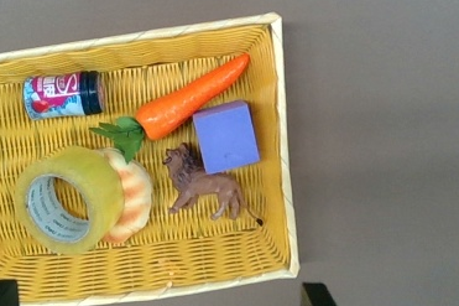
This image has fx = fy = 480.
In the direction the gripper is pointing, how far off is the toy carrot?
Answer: 36.4 centimeters.
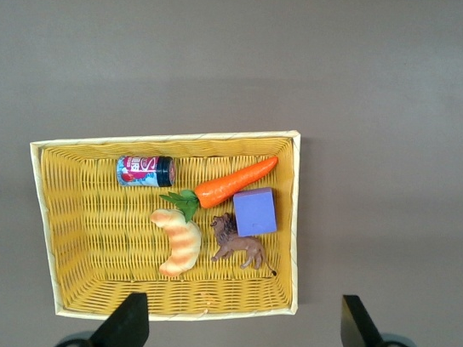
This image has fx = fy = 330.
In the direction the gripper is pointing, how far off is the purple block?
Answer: 33.4 centimeters.
